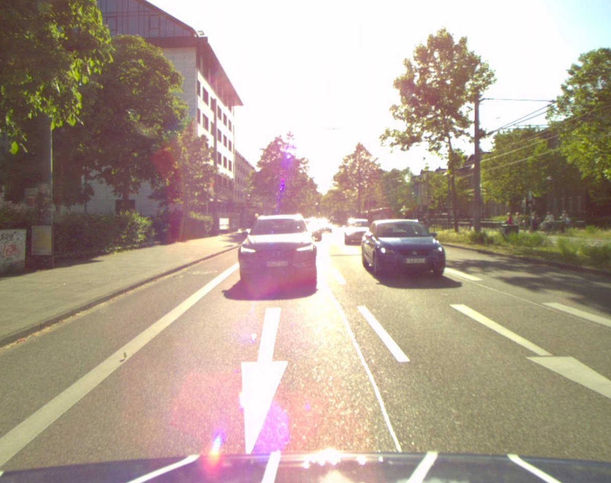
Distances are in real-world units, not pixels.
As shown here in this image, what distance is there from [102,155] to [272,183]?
2919 centimetres

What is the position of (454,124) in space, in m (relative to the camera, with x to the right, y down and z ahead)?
(8.33, -6.69, 26.72)

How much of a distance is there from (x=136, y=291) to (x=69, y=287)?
158 cm

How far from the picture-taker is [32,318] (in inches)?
295

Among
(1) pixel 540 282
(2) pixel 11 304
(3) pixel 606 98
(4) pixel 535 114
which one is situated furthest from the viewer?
(3) pixel 606 98

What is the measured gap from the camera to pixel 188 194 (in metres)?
34.9

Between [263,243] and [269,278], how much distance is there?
1.94m

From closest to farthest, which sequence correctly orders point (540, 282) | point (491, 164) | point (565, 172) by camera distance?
point (540, 282), point (565, 172), point (491, 164)

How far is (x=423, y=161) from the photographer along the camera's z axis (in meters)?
27.5

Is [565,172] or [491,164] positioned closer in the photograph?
[565,172]

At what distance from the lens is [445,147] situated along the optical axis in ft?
83.6

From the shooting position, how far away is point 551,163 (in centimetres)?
5493

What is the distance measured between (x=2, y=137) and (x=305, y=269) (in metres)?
8.64

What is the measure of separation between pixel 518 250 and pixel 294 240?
11.1 metres

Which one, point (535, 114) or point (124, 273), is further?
point (535, 114)

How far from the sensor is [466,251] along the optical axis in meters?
20.3

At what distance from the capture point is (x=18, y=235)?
11647 mm

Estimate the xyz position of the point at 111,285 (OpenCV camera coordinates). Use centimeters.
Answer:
(-479, 107, 1109)

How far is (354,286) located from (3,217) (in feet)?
40.5

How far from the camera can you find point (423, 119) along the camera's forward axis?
79.0 feet

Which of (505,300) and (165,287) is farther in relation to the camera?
(165,287)

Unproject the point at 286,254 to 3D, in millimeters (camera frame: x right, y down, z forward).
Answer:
(-487, 286, 10710)

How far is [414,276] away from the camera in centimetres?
1303
